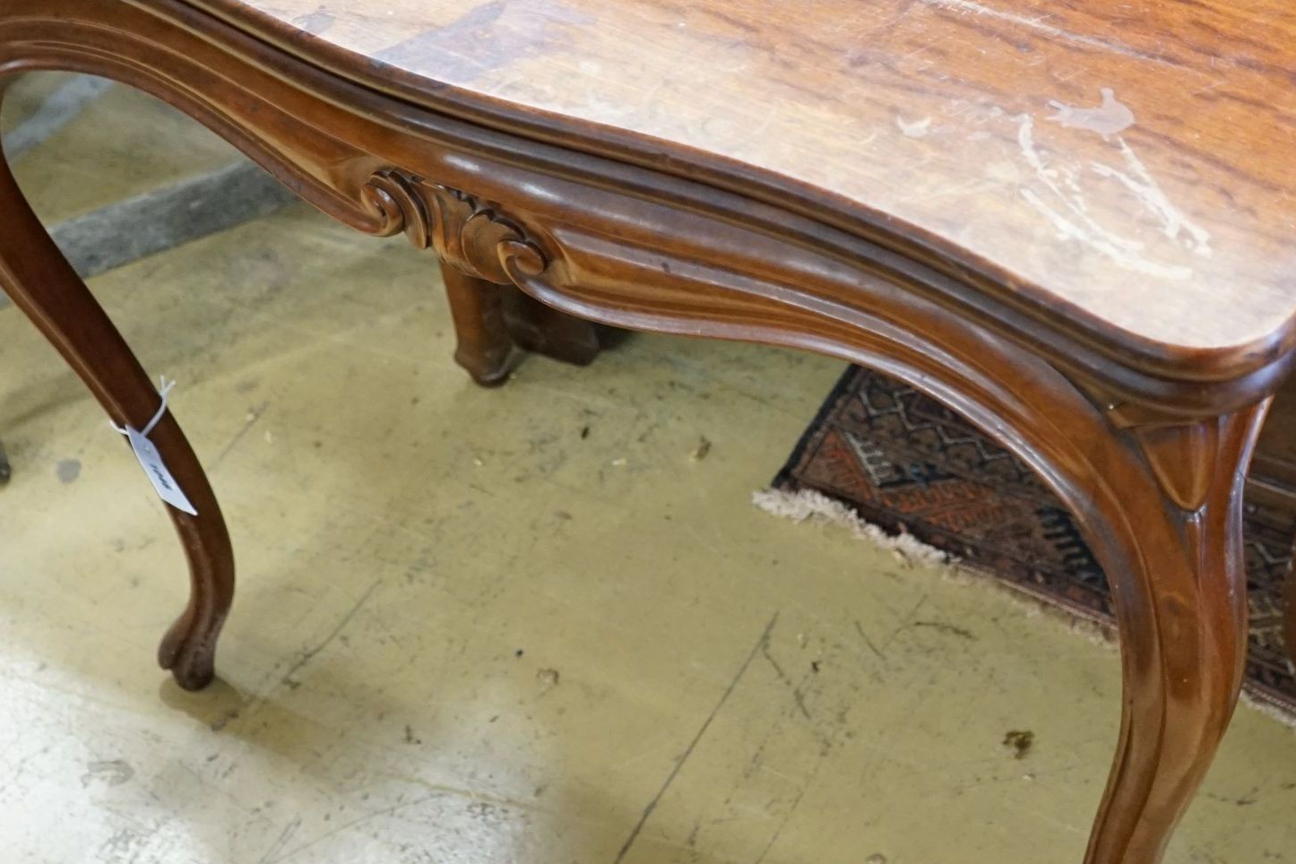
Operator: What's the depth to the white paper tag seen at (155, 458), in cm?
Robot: about 192.7 centimetres
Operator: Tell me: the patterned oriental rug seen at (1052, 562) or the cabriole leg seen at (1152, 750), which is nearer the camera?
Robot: the cabriole leg
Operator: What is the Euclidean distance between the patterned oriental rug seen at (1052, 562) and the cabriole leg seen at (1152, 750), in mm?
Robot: about 600 millimetres
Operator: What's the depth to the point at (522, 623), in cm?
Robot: about 210.6 centimetres
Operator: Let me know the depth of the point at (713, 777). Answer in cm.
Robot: about 199.8 centimetres
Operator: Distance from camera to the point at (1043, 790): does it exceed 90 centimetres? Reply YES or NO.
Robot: YES
